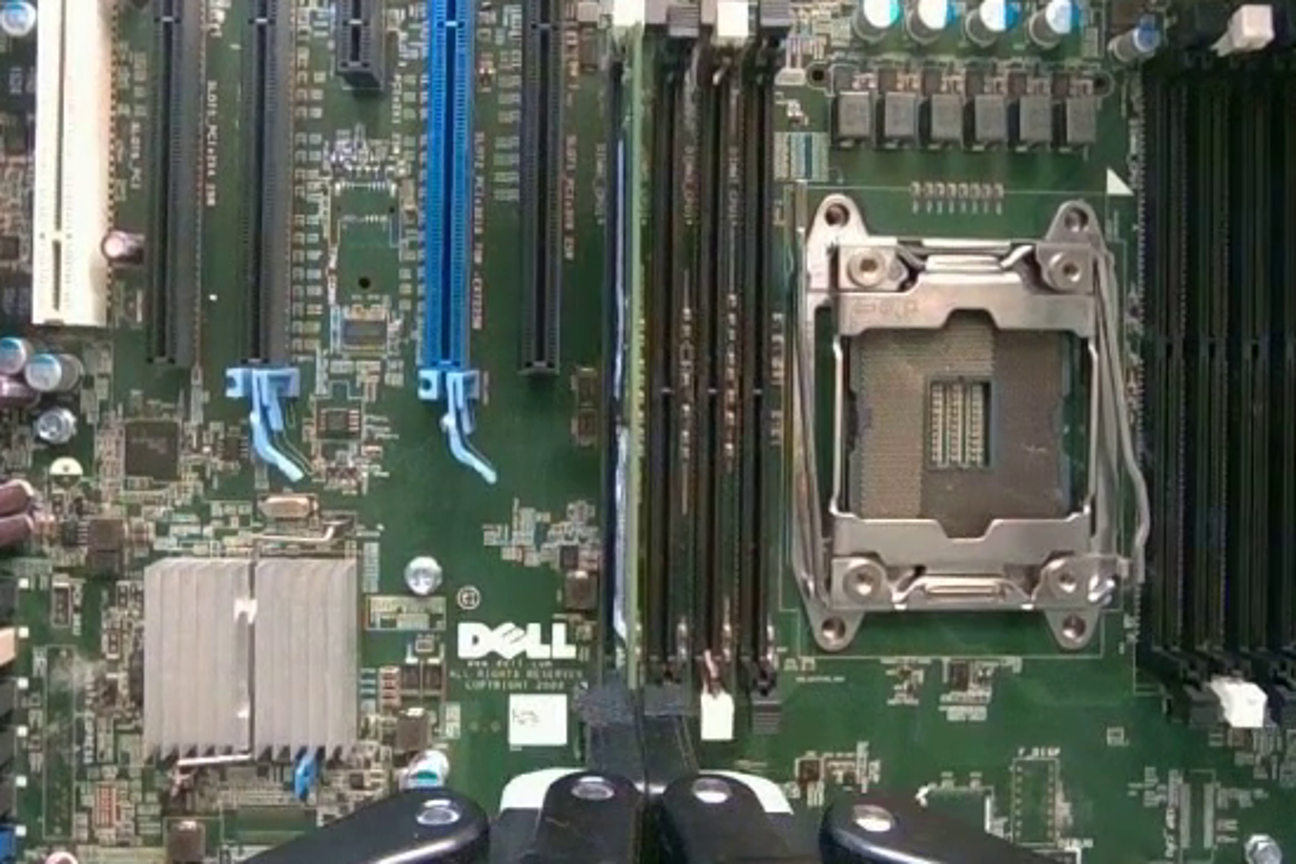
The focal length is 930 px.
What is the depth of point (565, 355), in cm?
21.4
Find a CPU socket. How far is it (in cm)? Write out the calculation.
Pixel: (961, 440)
Edge pixels: (970, 241), (970, 610)
Size in the image = 610 - 241 = 369 px
Actual size ≈ 8.5 cm
Distance from the camera = focal length · actual size / size in the image = 930 · 8.5 / 369 = 21.4 cm
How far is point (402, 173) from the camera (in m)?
0.214
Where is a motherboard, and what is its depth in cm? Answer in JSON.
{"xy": [716, 263], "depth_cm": 21.3}
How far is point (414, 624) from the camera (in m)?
0.213
